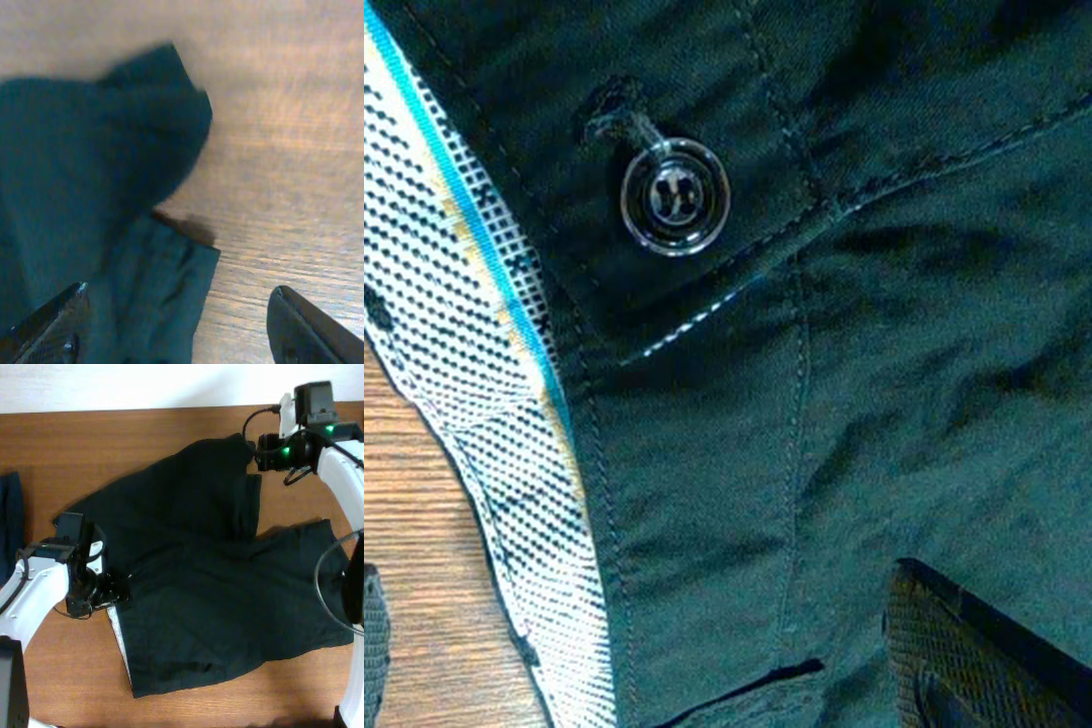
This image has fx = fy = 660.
(1) Is the button at pixel (674,194) still farther away than 80 mm along the line the tool tip is pointing?
Solution: no
(2) Move the jaws to point at the button at pixel (674,194): how far each way (millimetres)? Reply in plain English.
Solution: The offset is 6 mm to the right and 51 mm up.
